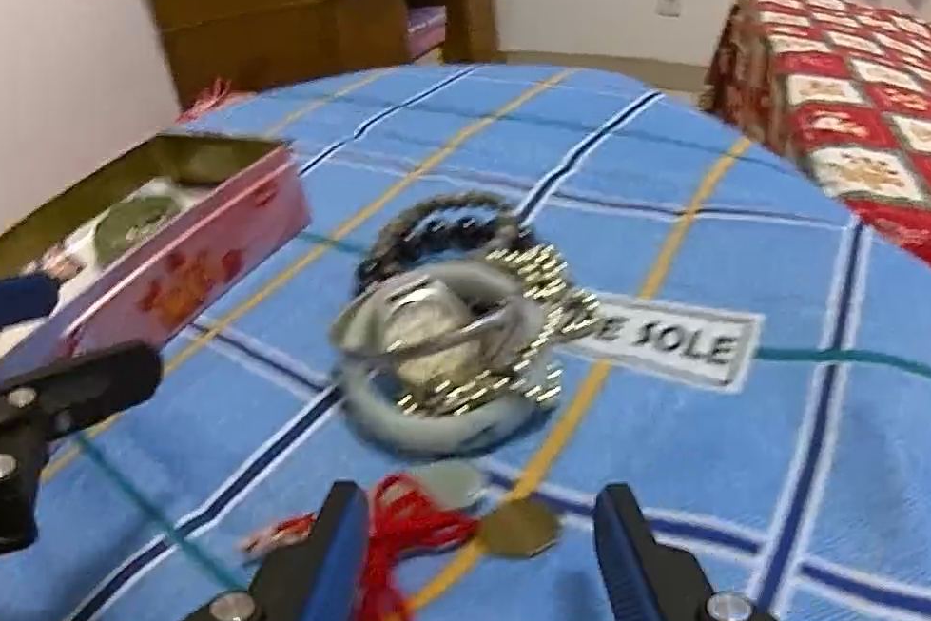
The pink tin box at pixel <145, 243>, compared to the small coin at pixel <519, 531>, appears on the left side in the image.
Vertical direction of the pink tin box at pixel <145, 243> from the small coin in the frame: up
